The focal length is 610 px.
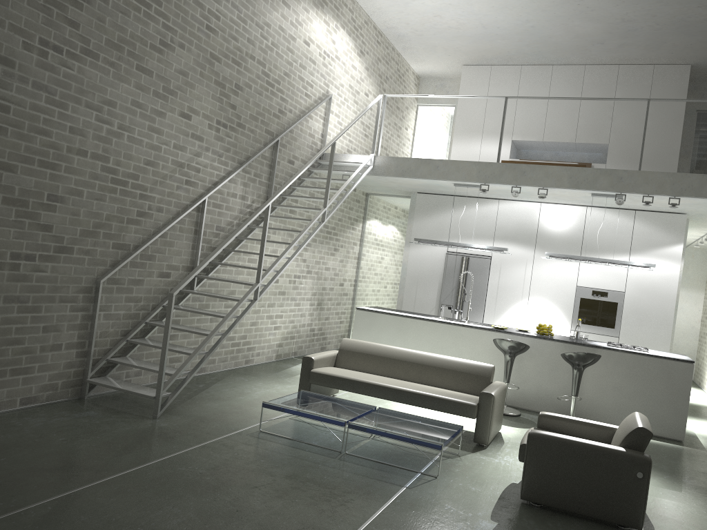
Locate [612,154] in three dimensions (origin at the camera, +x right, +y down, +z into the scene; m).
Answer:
(4.86, -2.07, 11.50)

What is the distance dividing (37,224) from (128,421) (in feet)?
6.00

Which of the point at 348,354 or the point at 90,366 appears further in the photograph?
the point at 348,354

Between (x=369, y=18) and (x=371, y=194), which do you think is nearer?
(x=369, y=18)

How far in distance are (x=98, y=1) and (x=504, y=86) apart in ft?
28.9

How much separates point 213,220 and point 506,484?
445 cm

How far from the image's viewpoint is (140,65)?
5.97 m

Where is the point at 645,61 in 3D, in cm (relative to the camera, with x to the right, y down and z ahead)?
(537, -374, 1125)

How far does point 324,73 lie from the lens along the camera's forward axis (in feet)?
31.4

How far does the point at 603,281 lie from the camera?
31.1ft

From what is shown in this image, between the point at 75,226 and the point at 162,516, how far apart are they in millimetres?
3004

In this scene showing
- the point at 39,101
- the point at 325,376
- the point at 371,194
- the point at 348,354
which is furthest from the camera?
the point at 371,194

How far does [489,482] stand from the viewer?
489cm

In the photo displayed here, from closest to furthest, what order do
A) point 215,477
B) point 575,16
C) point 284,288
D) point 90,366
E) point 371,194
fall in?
point 215,477, point 90,366, point 284,288, point 575,16, point 371,194

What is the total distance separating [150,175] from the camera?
6289mm

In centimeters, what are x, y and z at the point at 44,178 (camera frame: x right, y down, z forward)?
(-259, -73, 513)

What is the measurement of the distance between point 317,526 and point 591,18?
30.1ft

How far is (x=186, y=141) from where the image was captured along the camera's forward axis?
22.1 ft

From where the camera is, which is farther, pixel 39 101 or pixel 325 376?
pixel 325 376

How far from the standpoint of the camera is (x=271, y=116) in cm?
828

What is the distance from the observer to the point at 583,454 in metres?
4.35

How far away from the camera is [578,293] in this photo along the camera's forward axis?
9.61 metres

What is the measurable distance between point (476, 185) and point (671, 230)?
3010 millimetres
